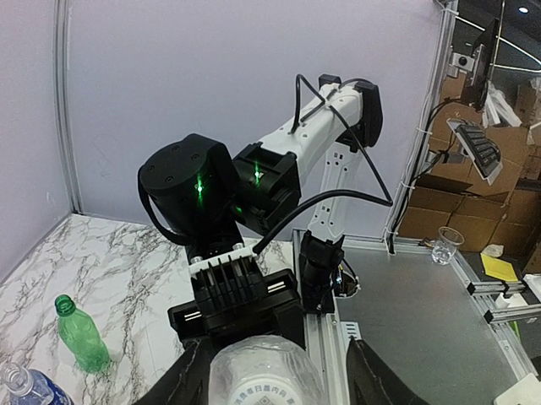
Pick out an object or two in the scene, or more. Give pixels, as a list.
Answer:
- clear cup [446,245]

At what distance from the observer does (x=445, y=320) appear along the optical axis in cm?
56.4

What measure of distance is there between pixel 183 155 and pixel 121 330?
1.402ft

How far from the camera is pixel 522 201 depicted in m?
1.98

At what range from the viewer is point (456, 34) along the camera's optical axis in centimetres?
51.9

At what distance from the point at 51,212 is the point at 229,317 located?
0.82 meters

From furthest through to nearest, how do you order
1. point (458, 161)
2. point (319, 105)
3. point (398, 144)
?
1. point (458, 161)
2. point (398, 144)
3. point (319, 105)

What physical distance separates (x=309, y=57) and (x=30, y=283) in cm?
85.1

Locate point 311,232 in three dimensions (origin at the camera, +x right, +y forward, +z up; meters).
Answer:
(0.070, 0.557, -0.048)

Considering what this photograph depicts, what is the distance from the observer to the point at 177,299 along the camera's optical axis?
1.795 ft

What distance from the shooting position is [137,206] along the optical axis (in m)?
0.81

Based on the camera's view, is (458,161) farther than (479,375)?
Yes

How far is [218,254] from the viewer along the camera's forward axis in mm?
230

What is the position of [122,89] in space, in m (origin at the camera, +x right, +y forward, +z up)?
(-0.408, 0.642, 0.318)

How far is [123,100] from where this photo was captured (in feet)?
2.16

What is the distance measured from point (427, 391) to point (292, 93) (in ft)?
2.32

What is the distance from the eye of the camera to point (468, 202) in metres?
2.00

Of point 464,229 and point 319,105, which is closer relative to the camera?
point 319,105
